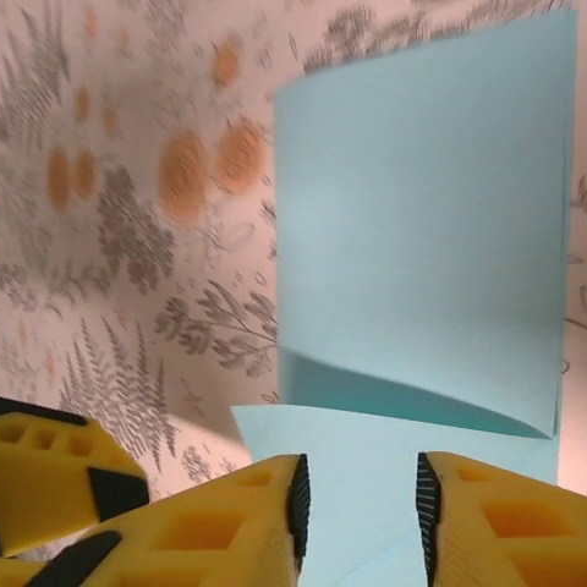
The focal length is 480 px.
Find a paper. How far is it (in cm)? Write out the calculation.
Pixel: (428, 245)
Edges: (413, 419), (427, 44)
Size in the image = √((427 − 413)² + (419 − 44)²) = 375 px
True size ≈ 10.8 cm
Distance from the camera = focal length × true size / size in the image = 480 × 10.8 / 375 = 13.8 cm
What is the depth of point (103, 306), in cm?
27.4
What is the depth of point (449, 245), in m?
0.132
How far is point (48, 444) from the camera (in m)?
0.176
